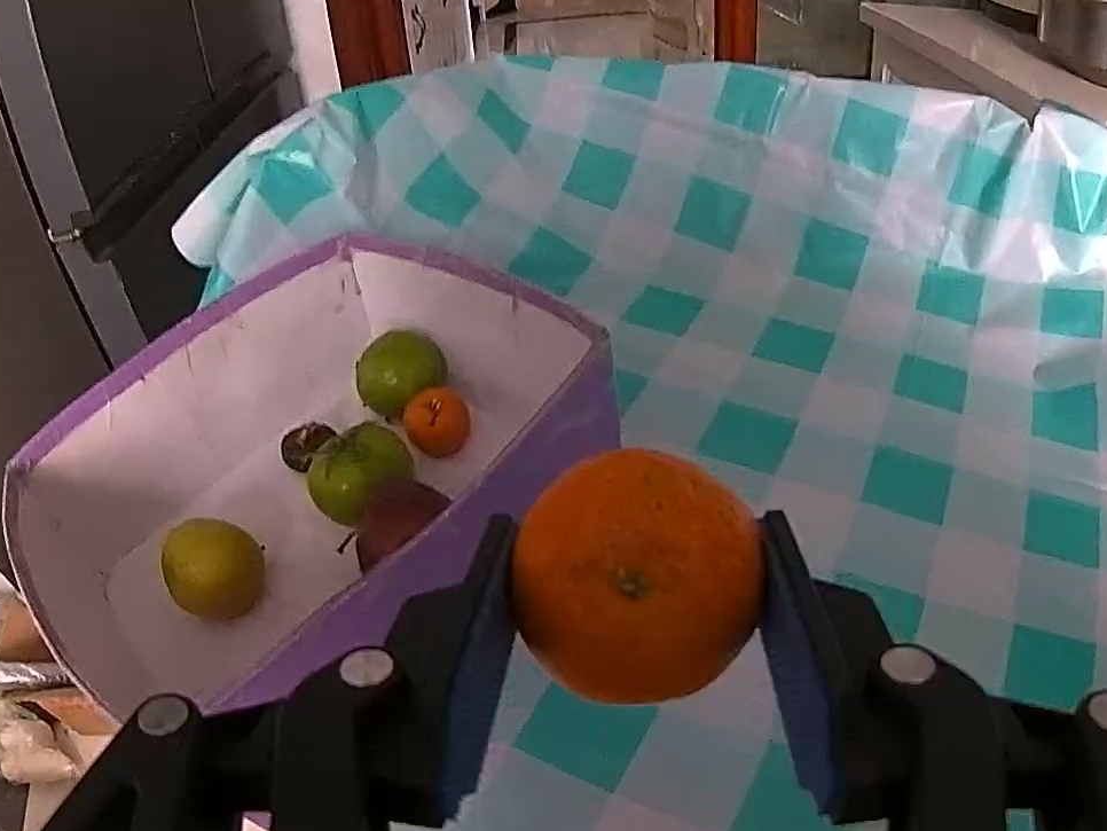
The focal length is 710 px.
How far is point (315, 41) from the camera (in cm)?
111.7
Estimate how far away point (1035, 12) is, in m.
1.07
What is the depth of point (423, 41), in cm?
184.6
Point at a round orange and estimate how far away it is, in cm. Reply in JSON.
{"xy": [634, 559], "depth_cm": 9.8}
